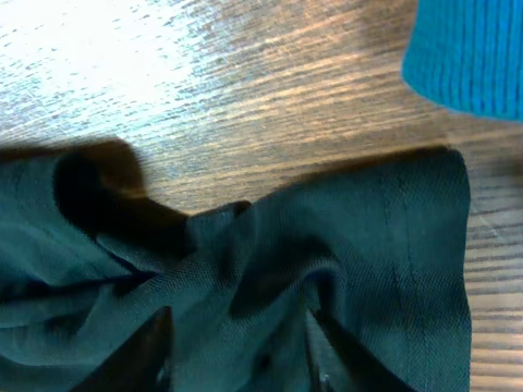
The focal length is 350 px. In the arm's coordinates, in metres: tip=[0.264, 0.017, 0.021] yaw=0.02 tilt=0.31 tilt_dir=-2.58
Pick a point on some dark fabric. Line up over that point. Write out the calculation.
Dark fabric: pixel (41, 271)
Spot straight below the gripper: (265, 270)
Error right in the image: about -0.089 m
Error up in the image: about -0.021 m
Image right, in the arm's axes = (cos(yaw), sin(yaw)) = (cos(0.02), sin(0.02)) = (1.000, 0.020)
Image up, in the arm's axes = (-sin(yaw), cos(yaw)) = (-0.020, 1.000)
Move = error right * image right + error up * image up = -0.089 * (1.000, 0.020) + (-0.021) * (-0.020, 1.000) = (-0.089, -0.023) m
Goal = tip + move = (0.264, 0.017) + (-0.089, -0.023) = (0.175, -0.006) m
Distance to move = sqrt((-0.089)^2 + (-0.023)^2) = 0.092 m
Lined up before the move (within 0.02 m)? 0.092 >= 0.02, so no
